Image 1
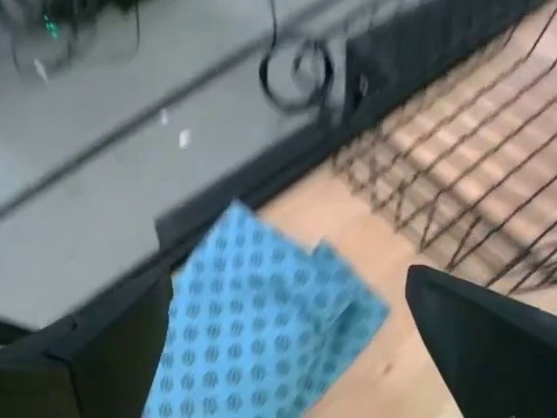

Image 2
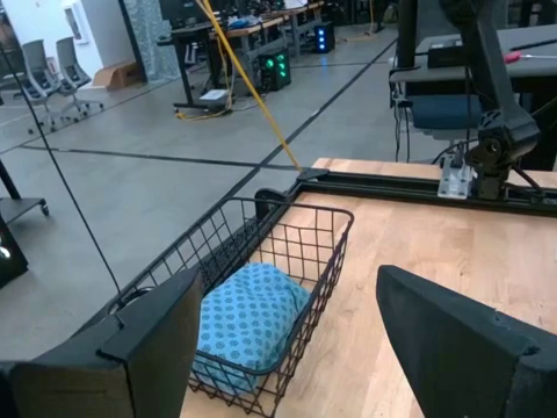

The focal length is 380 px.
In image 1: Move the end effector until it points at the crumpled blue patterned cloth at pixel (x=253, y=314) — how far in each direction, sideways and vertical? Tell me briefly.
Slide 1.2 centimeters left and 8.7 centimeters down.
